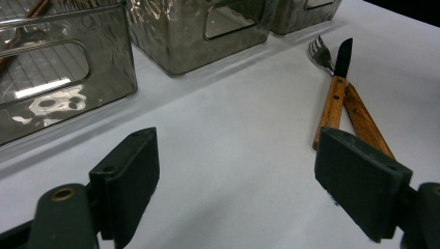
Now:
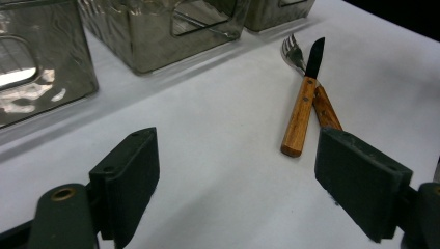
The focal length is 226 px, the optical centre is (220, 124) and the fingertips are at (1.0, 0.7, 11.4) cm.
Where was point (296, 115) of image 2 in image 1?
[327, 112]
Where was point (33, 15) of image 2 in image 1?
[91, 21]
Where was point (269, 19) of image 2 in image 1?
[294, 22]
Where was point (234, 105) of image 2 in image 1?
[264, 104]
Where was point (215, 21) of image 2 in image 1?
[242, 26]
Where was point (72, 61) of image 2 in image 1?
[117, 64]
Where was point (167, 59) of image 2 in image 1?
[199, 62]
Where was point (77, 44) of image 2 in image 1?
[122, 48]
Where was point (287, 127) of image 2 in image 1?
[319, 124]
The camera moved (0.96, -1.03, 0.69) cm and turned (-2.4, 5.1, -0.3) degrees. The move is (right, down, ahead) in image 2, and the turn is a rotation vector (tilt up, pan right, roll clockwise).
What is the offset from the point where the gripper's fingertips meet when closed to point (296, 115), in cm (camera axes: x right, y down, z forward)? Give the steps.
Same point in image 1: (327, 112)
Lens distortion: small
With the camera's turn undone = (327, 112) rotated by (2.4, -5.1, 0.3) degrees = (304, 104)
Disparity in y = 104 − 115 = -11 px
Pixels from centre = 104 − 124 = -20 px
Depth = (focal length × move down − pixels from centre × move ahead) / disparity = (226 × (-1.03) − (-20) × 0.69) / (-11) = (-232.78 − (-13.8)) / (-11) = -218.98 / (-11) = 19.9 cm
Right of the camera = (x − centre x) × depth / focal length = (296 − 220) × 19.9 / 226 = 6.7 cm
Down from the camera = (y − centre y) × depth / focal length = (115 − 124) × 19.9 / 226 = -0.8 cm
From the fingertips = (right, down, depth) − fingertips = (6.7, -0.8, 19.9) − (1.0, 0.7, 11.4) = (5.7, -1.5, 8.5) cm
Between the fingers? no
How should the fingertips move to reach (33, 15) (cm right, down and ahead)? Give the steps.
Same point in image 1: (91, 21)
Lens distortion: small
With the camera's turn undone = (91, 21) rotated by (2.4, -5.1, 0.3) degrees = (60, 2)
Disparity in x = 60 − 33 = 27 px
Pixels from centre = 60 − 220 = -160 px
Depth = (focal length × move right − pixels from centre × move ahead) / disparity = (226 × 0.96 − (-160) × 0.69) / 27 = (216.96 − (-110.4)) / 27 = 327.36 / 27 = 12.1 cm
Right of the camera = (x − centre x) × depth / focal length = (33 − 220) × 12.1 / 226 = -10.0 cm
Down from the camera = (y − centre y) × depth / focal length = (15 − 124) × 12.1 / 226 = -5.8 cm
From the fingertips = (right, down, depth) − fingertips = (-10.0, -5.8, 12.1) − (1.0, 0.7, 11.4) = (-11.0, -6.5, 0.7) cm
Between the fingers? no
